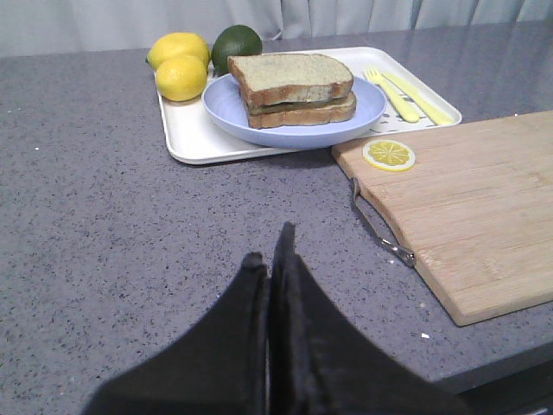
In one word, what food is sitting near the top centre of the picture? Sandwich
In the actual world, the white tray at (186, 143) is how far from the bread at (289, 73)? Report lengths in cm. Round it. 15 cm
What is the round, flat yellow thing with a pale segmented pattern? A lemon slice
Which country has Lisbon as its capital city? Portugal
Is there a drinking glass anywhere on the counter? No, there is no drinking glass on the counter.
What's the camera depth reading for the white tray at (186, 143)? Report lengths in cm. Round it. 50 cm
